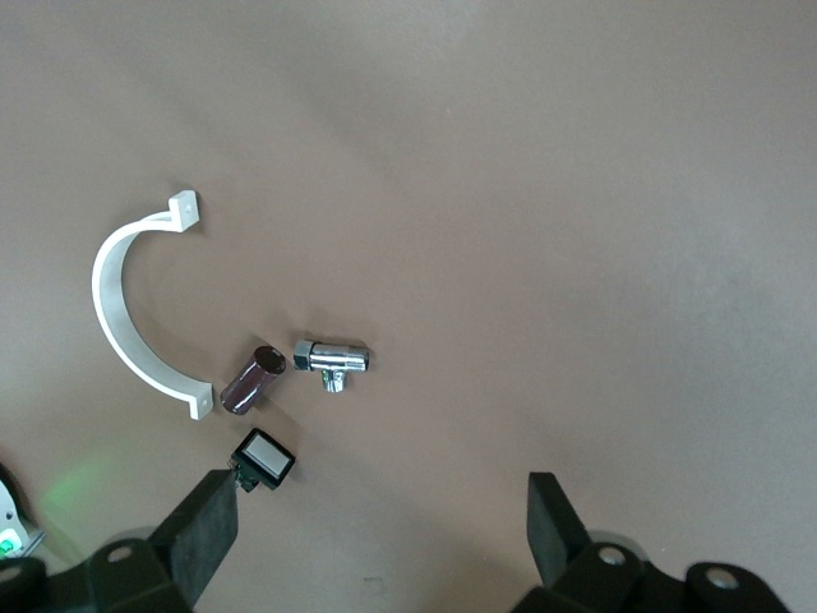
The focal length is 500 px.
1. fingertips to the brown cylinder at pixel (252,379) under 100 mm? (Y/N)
N.
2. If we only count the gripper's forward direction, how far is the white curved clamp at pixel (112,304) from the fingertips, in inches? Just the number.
10.3
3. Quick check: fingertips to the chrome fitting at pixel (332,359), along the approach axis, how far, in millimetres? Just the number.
224
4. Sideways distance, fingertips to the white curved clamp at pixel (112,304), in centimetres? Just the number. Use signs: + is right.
-24.7
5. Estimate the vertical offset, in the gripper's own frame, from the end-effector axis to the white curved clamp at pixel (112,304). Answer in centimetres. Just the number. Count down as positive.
-4.6
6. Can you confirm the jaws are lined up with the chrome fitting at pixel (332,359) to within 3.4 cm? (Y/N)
N.
